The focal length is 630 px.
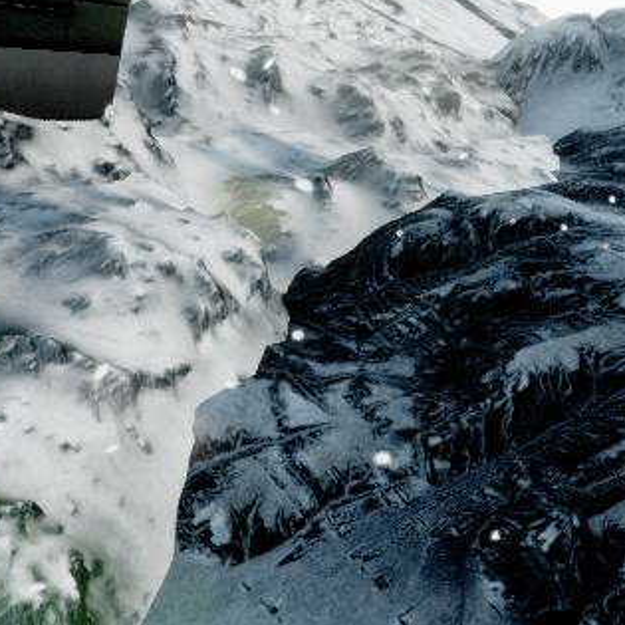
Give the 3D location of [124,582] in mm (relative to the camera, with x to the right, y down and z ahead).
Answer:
(-997, 1411, 3237)

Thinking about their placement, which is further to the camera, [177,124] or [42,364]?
[177,124]

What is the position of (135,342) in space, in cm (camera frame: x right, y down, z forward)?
(-120, 20, 414)

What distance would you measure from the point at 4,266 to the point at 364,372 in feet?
9.21

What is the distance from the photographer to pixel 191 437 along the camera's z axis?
407 cm

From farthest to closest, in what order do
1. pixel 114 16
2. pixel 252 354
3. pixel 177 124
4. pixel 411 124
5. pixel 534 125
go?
pixel 534 125 → pixel 411 124 → pixel 177 124 → pixel 114 16 → pixel 252 354

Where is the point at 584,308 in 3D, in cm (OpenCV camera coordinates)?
(200, -4, 531)

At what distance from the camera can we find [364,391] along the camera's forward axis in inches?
185

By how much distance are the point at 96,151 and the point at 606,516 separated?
5362mm

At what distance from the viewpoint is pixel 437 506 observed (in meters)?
3.95

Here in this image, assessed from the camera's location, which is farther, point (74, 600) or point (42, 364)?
point (42, 364)

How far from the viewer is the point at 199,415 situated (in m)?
4.21

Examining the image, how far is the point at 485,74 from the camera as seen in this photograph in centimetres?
1961

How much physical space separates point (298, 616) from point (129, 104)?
593 cm

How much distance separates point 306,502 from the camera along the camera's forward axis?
3.85 meters

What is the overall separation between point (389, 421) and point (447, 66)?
13.9 metres

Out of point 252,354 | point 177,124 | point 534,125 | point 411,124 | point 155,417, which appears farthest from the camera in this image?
point 534,125

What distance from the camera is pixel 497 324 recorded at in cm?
533

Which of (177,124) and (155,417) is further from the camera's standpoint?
(177,124)

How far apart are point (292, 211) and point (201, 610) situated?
15.1ft

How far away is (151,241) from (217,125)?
4571 millimetres

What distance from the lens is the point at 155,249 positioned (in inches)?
182

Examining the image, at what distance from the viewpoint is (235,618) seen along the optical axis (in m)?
3.34
